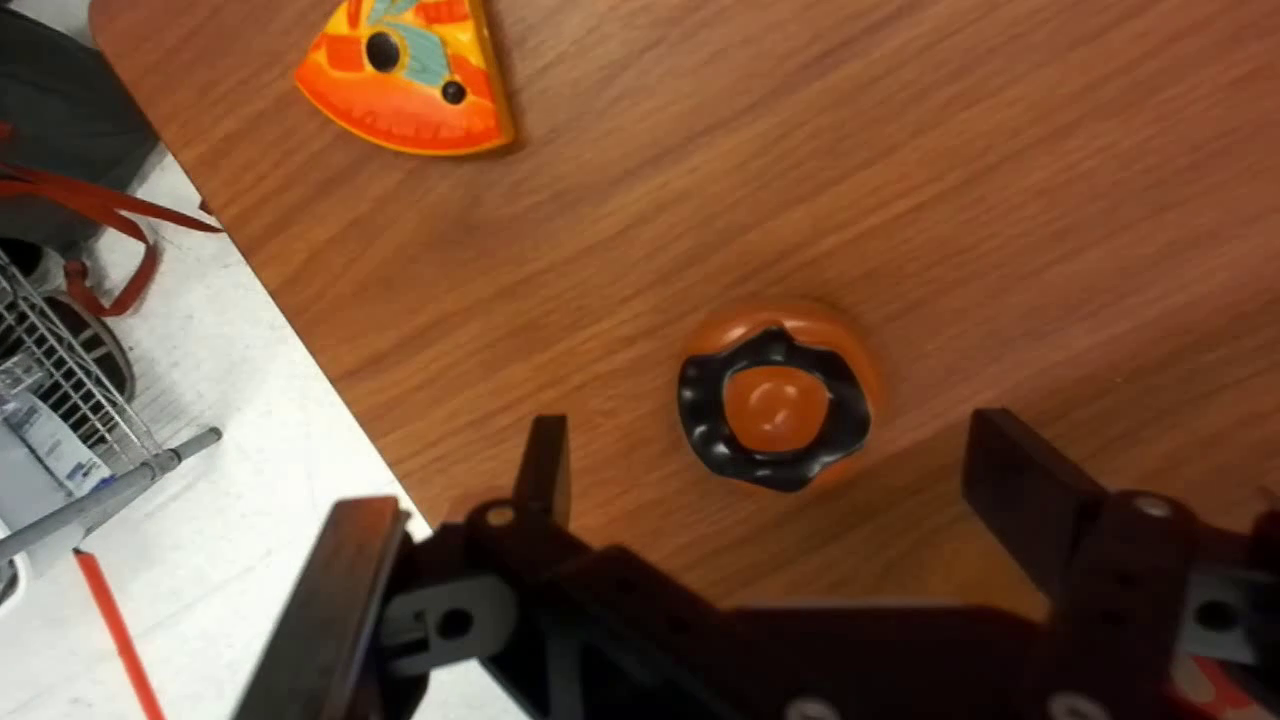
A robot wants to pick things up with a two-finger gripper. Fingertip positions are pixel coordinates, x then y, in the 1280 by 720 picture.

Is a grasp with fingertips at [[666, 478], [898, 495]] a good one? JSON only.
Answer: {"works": false, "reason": "slips"}

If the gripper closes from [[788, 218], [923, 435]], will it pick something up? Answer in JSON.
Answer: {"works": false, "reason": "slips"}

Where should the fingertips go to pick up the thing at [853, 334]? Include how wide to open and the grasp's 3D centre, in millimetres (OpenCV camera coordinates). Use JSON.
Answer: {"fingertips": [[649, 391], [915, 383]], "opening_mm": 83, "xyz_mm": [43, 8, 235]}

